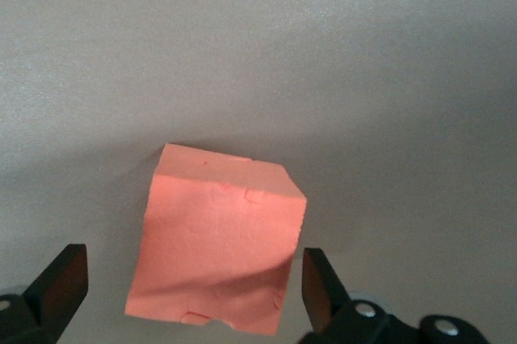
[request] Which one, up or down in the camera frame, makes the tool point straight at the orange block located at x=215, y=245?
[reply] Up
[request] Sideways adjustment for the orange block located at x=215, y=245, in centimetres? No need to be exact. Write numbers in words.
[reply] Right by one centimetre
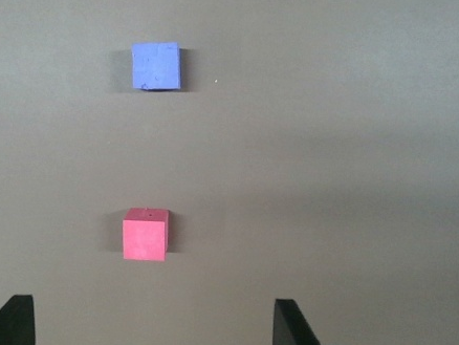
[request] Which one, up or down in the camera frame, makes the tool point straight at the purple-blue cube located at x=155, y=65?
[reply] Up
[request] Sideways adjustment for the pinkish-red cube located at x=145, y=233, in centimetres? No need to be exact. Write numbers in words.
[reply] Left by four centimetres
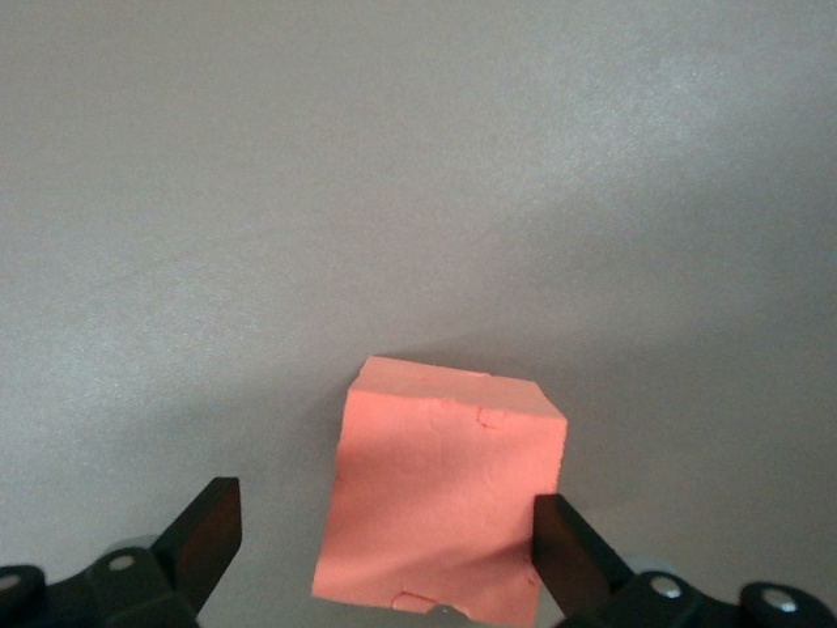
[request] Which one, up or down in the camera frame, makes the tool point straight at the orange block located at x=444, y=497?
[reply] Up
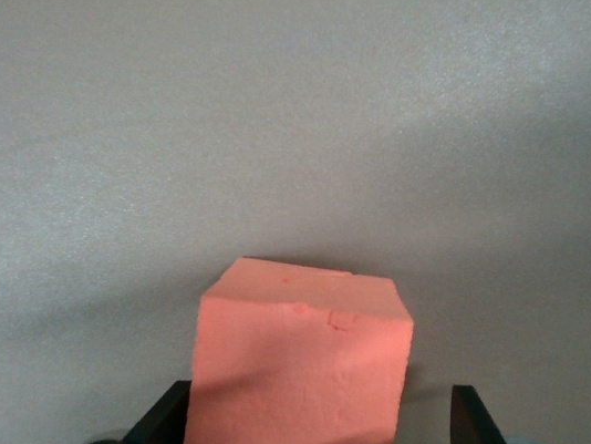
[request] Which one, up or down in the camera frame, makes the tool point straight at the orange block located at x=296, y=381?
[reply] Up
